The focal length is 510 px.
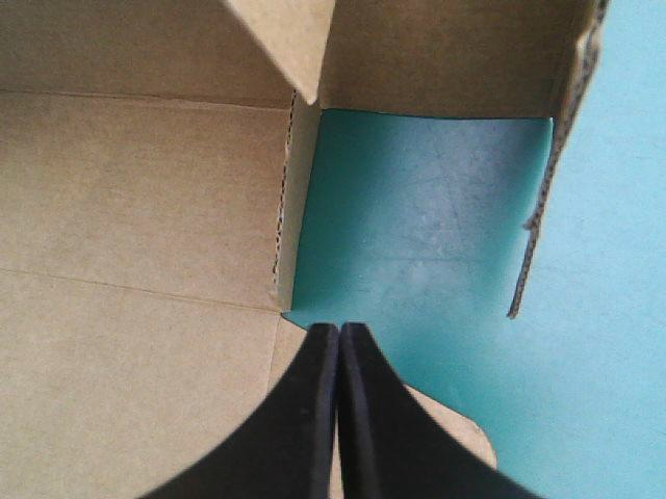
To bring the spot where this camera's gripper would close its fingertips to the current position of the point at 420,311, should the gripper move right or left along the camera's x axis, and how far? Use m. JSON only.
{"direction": "right", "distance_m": 0.037}

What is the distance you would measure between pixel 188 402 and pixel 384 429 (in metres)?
0.181

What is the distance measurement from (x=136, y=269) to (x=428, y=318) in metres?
0.141

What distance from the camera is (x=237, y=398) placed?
0.231 m

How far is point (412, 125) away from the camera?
0.238 meters

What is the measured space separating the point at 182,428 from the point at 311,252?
0.098 m

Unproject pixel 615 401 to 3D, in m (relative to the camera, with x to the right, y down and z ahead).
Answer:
(0.110, 0.069, 0.201)

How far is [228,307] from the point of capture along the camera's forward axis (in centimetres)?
23.9

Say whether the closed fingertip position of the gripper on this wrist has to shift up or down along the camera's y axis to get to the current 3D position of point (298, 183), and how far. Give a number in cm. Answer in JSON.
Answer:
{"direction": "up", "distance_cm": 5.0}

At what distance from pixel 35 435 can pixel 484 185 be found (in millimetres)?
240

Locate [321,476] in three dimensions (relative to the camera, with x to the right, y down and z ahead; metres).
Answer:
(-0.001, 0.031, 0.063)

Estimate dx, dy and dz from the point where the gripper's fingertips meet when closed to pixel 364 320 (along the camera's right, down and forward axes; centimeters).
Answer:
(1.3, 1.0, 10.4)

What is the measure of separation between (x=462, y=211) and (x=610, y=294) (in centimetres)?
6.7

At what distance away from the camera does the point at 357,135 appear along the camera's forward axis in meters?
0.242

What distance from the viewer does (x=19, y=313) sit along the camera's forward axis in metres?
0.260

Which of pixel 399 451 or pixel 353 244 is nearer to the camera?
pixel 399 451

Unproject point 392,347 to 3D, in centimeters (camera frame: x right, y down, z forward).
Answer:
(2.6, 5.3, 22.2)

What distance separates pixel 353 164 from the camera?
24.0 cm

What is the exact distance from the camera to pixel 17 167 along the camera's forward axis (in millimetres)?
275

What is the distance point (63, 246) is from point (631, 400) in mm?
264

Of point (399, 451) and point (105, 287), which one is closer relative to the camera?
point (399, 451)

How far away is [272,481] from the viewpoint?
2.42 inches

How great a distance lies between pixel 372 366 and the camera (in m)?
0.096

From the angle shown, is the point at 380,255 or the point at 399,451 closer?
the point at 399,451

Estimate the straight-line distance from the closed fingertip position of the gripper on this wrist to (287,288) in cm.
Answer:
10.8
